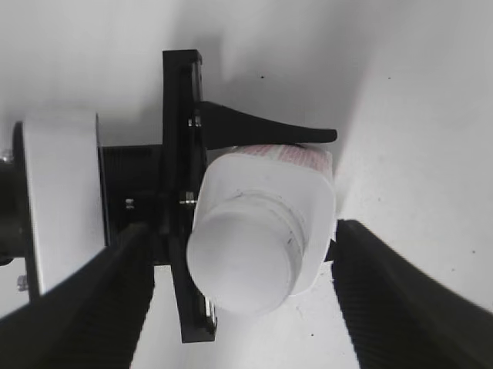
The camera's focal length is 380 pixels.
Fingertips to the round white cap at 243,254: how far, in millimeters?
around 8 mm
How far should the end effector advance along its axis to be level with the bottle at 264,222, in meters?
around 0.007 m
